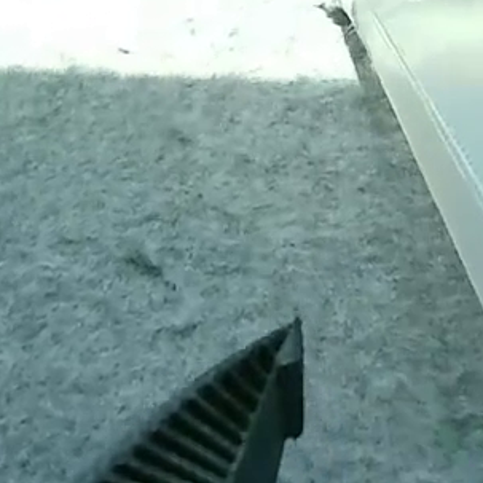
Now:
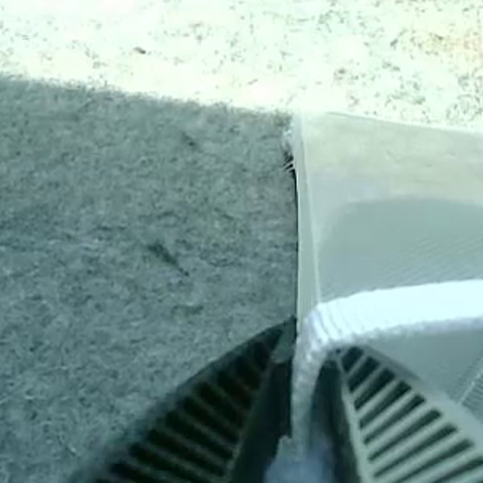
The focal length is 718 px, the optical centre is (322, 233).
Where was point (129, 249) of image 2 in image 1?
[101, 263]
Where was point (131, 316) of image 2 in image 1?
[99, 345]
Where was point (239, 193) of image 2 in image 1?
[243, 187]
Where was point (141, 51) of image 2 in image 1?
[124, 51]
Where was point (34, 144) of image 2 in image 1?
out of view
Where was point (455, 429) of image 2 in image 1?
on the gripper
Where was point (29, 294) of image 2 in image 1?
out of view
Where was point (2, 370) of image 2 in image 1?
out of view
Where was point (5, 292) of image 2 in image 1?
out of view
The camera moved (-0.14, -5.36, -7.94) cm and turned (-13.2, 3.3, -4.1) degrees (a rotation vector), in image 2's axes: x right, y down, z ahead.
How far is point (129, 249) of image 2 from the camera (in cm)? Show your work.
Same point in image 1: (101, 263)
Lens distortion: small
With the camera's turn undone = (101, 263) rotated by (13.2, -3.3, 4.1) degrees = (54, 77)
Shift in y = 77 - 249 = -172 px
Pixels from centre = 77 - 233 = -156 px
Depth = (focal length × move down - pixels from centre × move ahead) / shift = (718 × (-5.36) - (-156) × (-7.94)) / (-172) = (-3848.48 - 1238.64) / (-172) = -5087.12 / (-172) = 29.6 cm
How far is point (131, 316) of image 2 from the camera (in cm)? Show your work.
Same point in image 1: (99, 345)
Lens distortion: small
With the camera's turn undone = (99, 345) rotated by (13.2, -3.3, 4.1) degrees = (53, 161)
Shift in y = 161 - 316 = -155 px
Pixels from centre = 161 - 233 = -72 px
Depth = (focal length × move down - pixels from centre × move ahead) / shift = (718 × (-5.36) - (-72) × (-7.94)) / (-155) = (-3848.48 - 571.68) / (-155) = -4420.16 / (-155) = 28.5 cm
